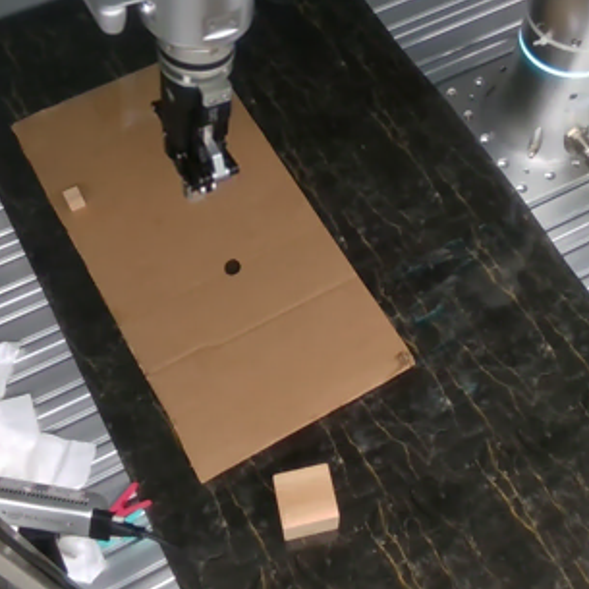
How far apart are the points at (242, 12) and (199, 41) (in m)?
0.043
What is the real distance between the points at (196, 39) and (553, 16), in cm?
47.0
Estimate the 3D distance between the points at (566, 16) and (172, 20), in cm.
49.1
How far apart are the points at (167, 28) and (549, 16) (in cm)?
49.1
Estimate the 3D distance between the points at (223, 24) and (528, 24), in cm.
47.9
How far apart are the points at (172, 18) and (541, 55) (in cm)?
52.0
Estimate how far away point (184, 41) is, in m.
0.736
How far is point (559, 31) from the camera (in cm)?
102.6
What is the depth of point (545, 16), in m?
1.026
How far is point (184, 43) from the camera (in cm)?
73.8
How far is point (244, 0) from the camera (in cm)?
72.9
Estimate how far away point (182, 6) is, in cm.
70.7
